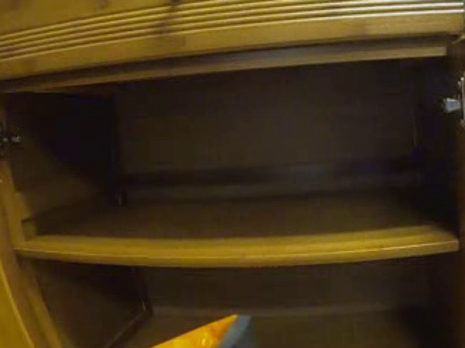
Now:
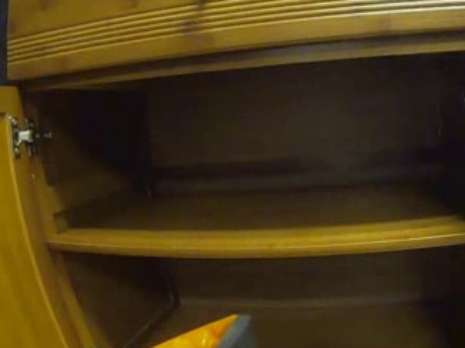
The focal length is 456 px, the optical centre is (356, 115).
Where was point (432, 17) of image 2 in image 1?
[410, 22]
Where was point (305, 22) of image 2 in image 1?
[280, 25]
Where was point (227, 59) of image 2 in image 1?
[199, 62]
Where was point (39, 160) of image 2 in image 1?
[6, 164]
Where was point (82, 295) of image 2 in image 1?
[51, 303]
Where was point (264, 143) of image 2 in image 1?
[236, 149]
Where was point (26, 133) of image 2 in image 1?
out of view
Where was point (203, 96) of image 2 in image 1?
[175, 101]
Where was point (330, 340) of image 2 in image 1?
out of view
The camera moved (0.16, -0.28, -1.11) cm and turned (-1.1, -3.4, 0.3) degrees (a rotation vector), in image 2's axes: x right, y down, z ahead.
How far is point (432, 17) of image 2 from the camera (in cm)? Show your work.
Same point in image 1: (410, 22)
Lens distortion: too large to triangulate
Depth by eye ≈ 43.3 cm
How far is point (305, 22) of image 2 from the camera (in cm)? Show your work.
Same point in image 1: (280, 25)
Lens distortion: too large to triangulate
Depth by eye ≈ 43.1 cm
